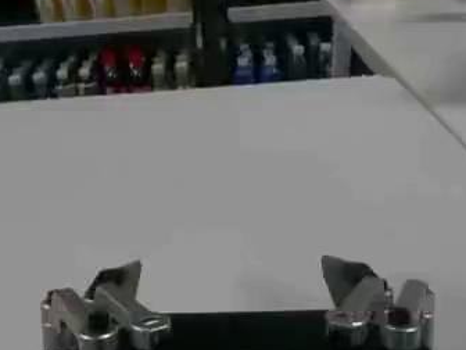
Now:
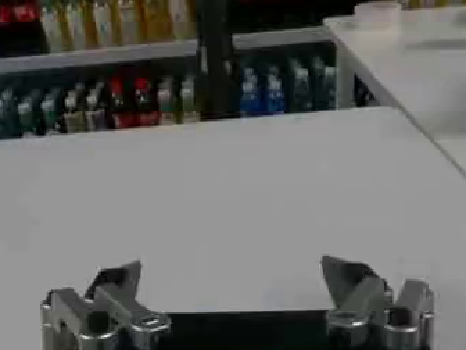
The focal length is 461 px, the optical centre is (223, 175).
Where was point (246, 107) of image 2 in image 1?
[241, 81]
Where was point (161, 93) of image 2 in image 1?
[155, 67]
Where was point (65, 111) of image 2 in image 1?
[57, 83]
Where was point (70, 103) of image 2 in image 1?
[61, 75]
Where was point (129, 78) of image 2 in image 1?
[123, 51]
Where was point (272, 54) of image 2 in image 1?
[268, 30]
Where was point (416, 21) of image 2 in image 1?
out of view
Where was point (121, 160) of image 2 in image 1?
[114, 125]
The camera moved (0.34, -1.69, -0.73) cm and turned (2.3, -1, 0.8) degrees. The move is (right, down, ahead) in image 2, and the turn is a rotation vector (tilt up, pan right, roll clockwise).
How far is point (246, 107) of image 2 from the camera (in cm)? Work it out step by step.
In image 1: (241, 81)
Lens distortion: small
Corrected for the turn = (241, 81) rotated by (-2.3, 1, -0.8) degrees = (248, 100)
Shift in y = 100 - 107 = -7 px, too small to triangulate
Estimated depth ≈ 137.9 cm
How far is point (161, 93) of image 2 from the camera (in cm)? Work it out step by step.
In image 1: (155, 67)
Lens distortion: small
Corrected for the turn = (155, 67) rotated by (-2.3, 1, -0.8) degrees = (162, 87)
Shift in y = 87 - 93 = -6 px, too small to triangulate
Estimated depth ≈ 138.5 cm
